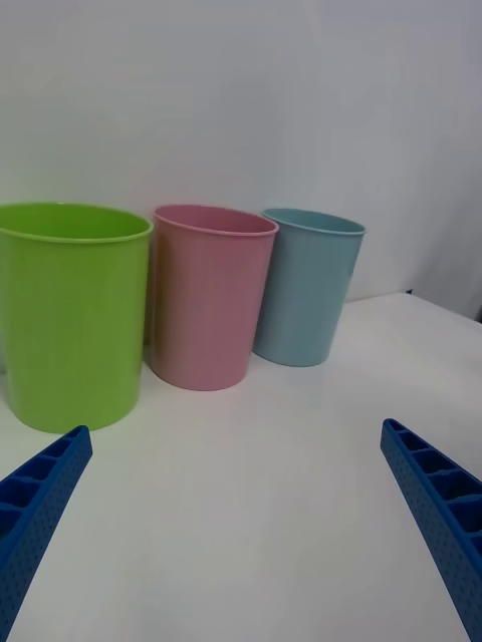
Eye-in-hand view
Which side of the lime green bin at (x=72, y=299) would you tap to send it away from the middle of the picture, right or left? Right
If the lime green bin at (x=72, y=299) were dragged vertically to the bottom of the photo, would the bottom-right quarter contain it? No
